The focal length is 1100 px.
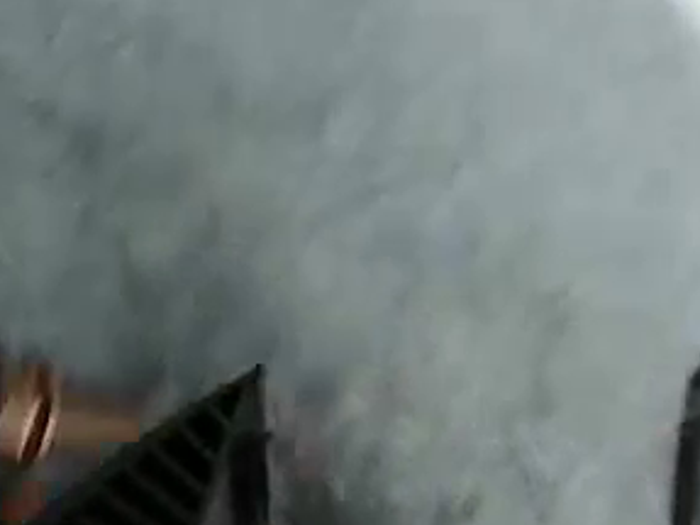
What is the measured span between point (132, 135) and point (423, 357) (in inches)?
3.60

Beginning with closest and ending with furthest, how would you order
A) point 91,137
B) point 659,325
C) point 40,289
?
1. point 40,289
2. point 91,137
3. point 659,325

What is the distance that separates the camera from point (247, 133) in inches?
10.37

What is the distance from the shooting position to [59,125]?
8.91 inches

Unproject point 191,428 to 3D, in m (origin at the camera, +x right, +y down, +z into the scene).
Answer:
(-0.017, 0.018, 0.119)

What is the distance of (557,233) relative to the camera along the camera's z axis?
340mm

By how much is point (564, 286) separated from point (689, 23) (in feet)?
0.633

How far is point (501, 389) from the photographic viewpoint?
29.2 centimetres

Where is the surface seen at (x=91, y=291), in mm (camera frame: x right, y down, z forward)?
(-51, 6, 217)

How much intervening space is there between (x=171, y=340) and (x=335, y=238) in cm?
6.0

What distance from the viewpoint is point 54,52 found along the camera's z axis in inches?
9.16

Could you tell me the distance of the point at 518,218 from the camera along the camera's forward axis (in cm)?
32.9

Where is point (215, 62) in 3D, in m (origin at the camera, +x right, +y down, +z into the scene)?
(-0.033, -0.048, 0.265)

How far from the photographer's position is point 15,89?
0.222 metres

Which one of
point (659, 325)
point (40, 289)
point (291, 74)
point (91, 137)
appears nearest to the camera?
point (40, 289)

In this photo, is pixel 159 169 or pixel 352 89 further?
pixel 352 89

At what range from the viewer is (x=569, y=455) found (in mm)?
303

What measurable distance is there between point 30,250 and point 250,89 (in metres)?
0.080

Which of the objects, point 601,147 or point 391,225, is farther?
point 601,147

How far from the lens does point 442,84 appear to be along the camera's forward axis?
1.073ft

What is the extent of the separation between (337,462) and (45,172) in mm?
89

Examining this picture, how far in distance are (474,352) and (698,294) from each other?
132 mm
